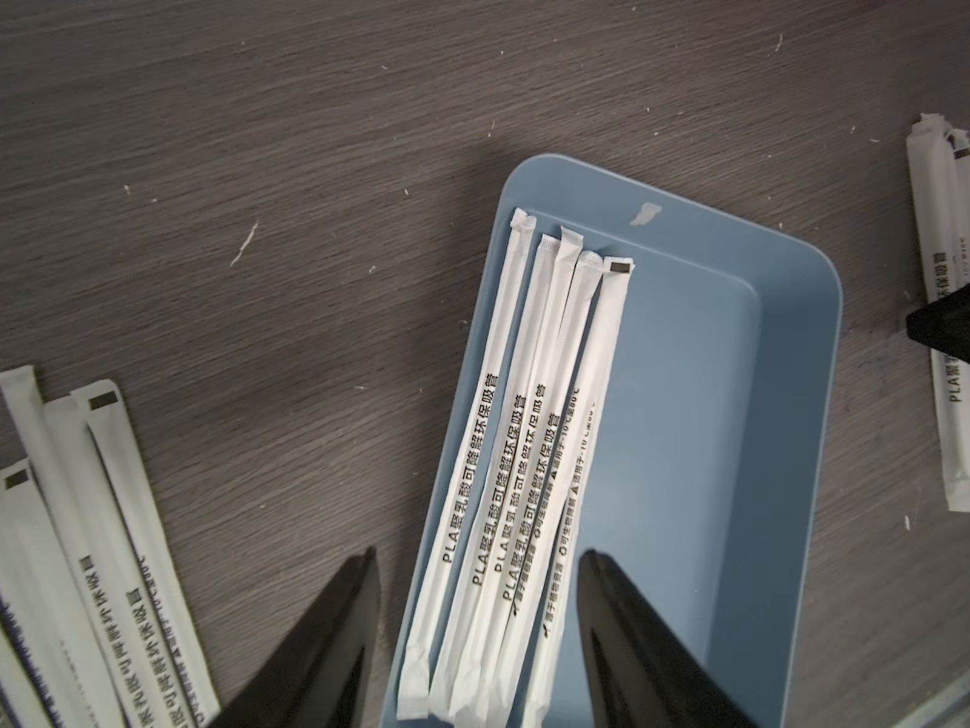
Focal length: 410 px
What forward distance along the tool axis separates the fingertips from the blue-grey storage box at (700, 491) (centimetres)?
10.9
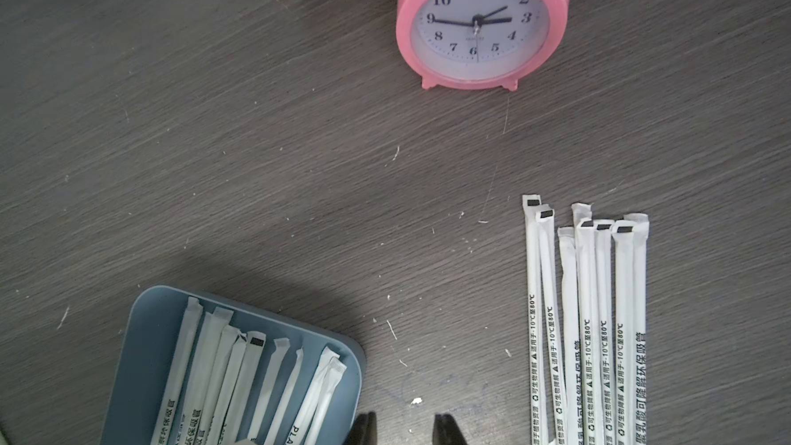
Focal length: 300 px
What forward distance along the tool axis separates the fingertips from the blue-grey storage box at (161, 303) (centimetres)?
13.0
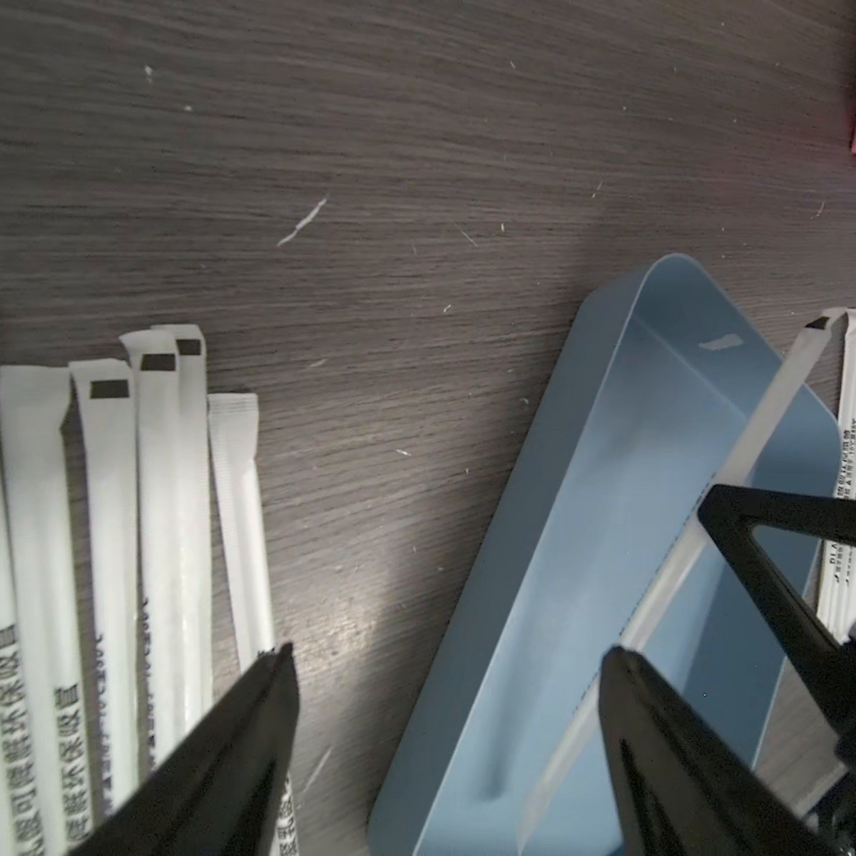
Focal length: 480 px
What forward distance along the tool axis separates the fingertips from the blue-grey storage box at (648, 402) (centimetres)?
15.6
